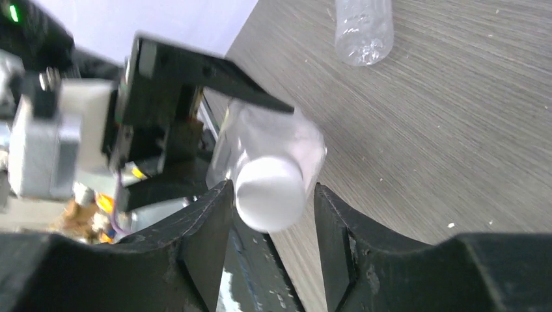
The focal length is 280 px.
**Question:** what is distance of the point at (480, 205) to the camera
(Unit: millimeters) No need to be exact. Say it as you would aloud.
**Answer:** two hundred thirty-eight millimetres

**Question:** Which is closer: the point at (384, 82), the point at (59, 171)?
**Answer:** the point at (59, 171)

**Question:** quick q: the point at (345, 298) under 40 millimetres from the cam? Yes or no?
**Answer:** no

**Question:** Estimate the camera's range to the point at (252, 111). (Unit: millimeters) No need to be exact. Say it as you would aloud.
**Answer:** two hundred five millimetres

